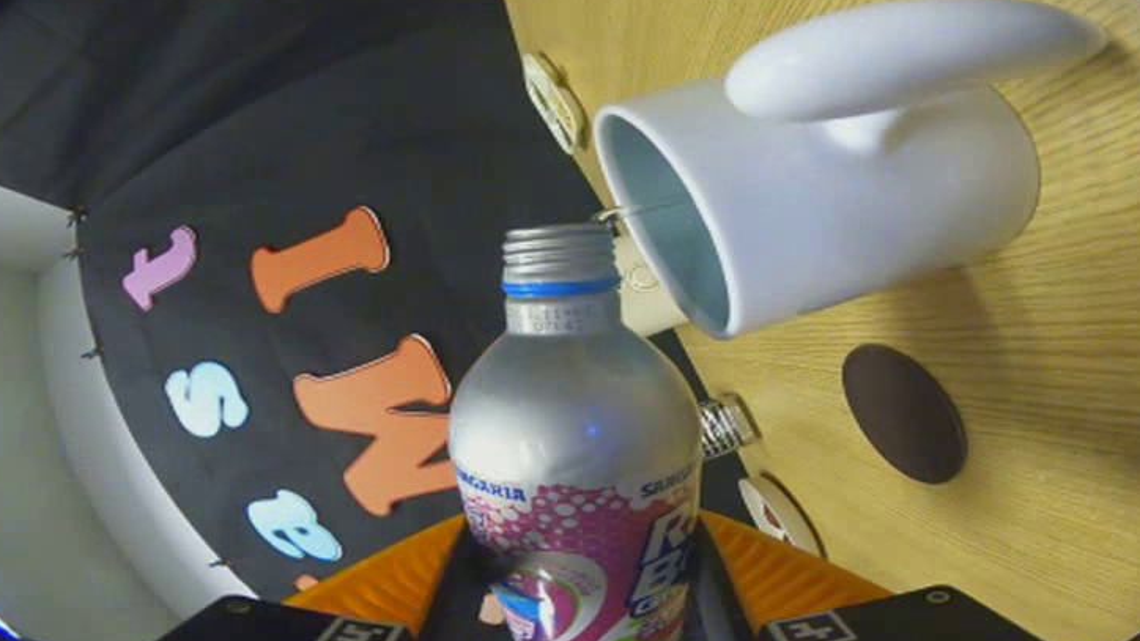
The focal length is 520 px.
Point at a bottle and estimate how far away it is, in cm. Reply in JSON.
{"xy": [575, 446], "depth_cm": 10.0}
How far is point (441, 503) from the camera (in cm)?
81.7
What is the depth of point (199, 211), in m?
0.677
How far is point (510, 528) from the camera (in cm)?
10.8
